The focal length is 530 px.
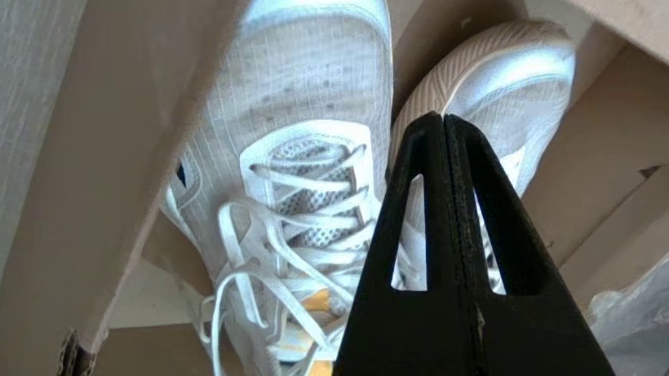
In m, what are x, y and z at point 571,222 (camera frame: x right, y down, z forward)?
(0.146, 0.022, 0.323)

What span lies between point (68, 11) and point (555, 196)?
282mm

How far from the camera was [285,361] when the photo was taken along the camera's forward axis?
0.700 ft

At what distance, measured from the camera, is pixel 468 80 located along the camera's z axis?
207 mm

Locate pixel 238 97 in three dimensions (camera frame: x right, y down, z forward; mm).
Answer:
(-29, -27, 161)

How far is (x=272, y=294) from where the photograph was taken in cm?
19.8

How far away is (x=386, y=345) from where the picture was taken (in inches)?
3.02

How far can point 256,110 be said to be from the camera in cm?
16.5

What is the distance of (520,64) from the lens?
20.9 cm

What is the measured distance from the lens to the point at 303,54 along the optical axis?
15.8 centimetres

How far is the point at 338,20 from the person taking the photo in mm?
157

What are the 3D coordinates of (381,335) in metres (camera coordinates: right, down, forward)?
(0.006, 0.021, 0.078)

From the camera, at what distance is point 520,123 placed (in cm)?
22.6
